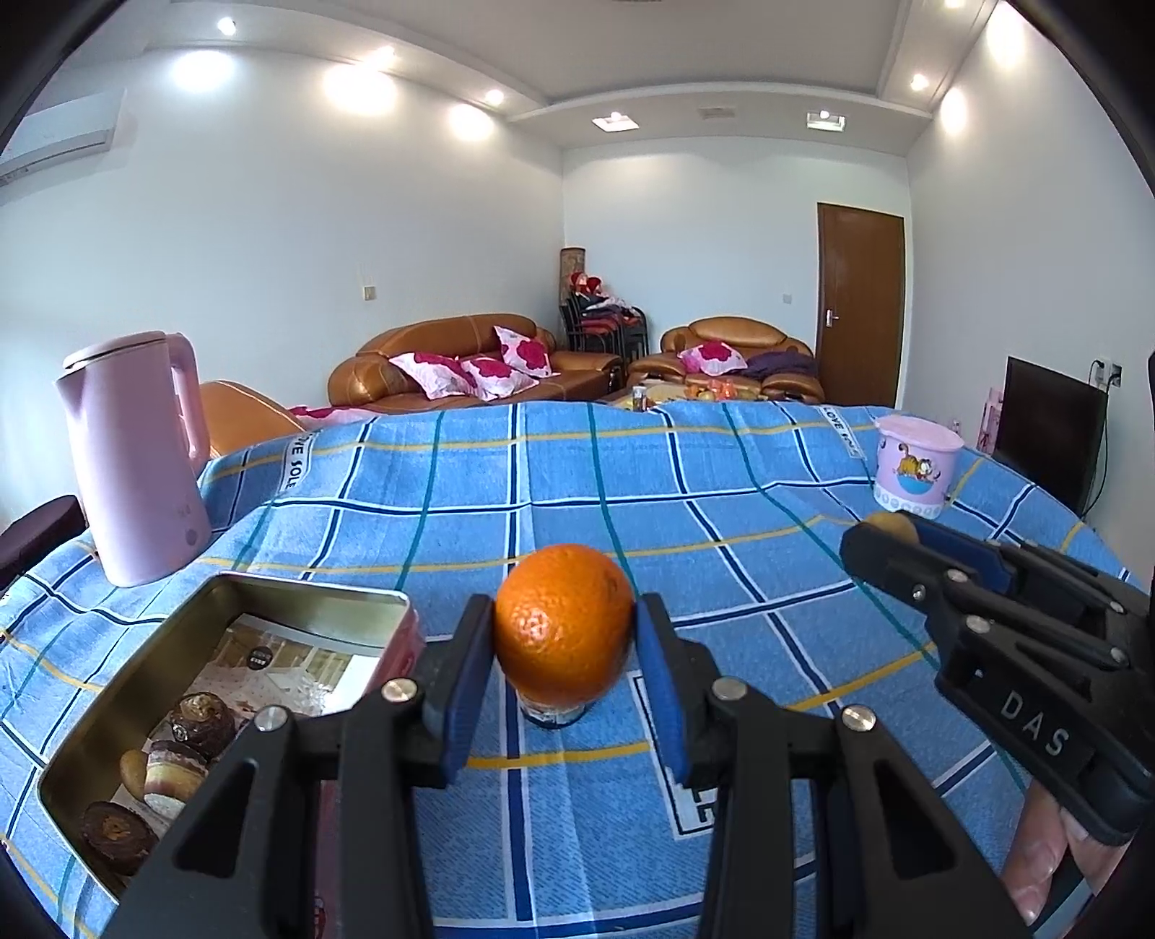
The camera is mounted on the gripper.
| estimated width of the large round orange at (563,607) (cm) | 3.5 |
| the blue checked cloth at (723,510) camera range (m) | 0.367 |
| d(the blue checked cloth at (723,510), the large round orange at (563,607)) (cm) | 29.6 |
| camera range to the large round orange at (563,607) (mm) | 106 |
